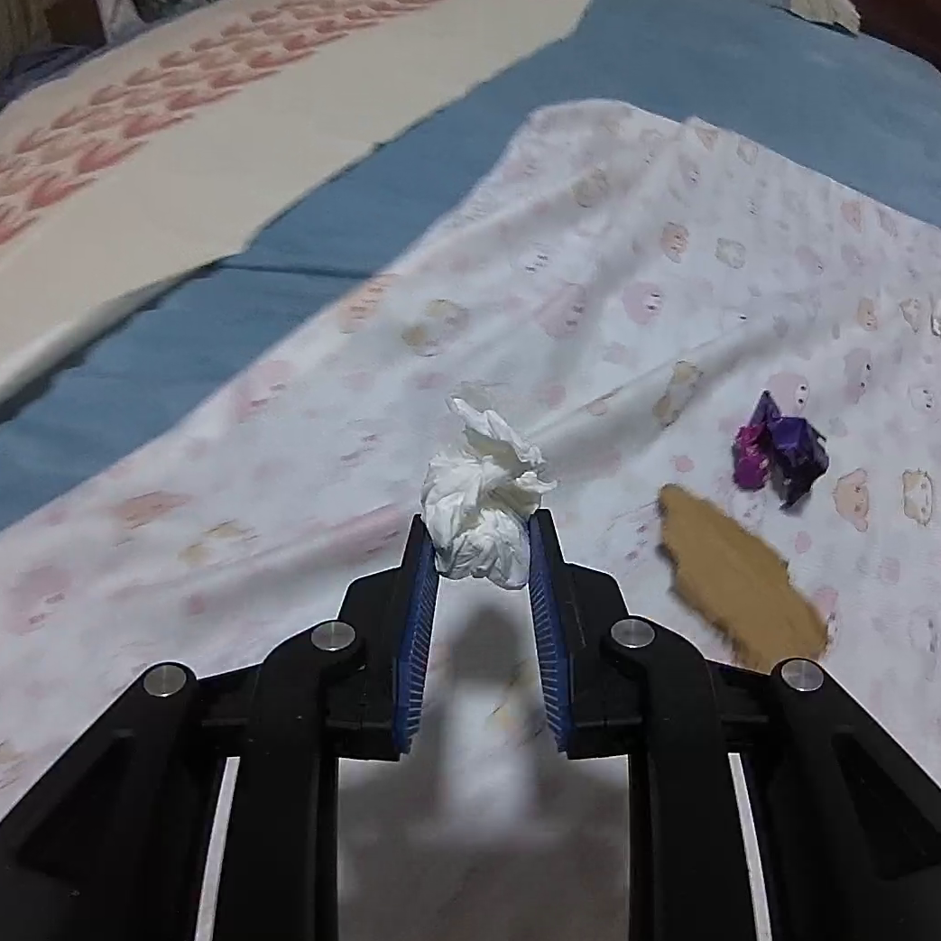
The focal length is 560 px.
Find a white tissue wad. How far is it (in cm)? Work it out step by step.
Location: (481, 491)
Edge pixels: (461, 577), (507, 424)
Size in the image = √((507 − 461)² + (577 − 424)²) = 160 px
Physical size ≈ 3.8 cm
Distance = focal length × physical size ÷ size in the image = 560 × 3.8 ÷ 160 = 13.3 cm
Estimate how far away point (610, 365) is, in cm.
25.5
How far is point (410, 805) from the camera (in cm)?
14.1
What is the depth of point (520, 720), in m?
0.164
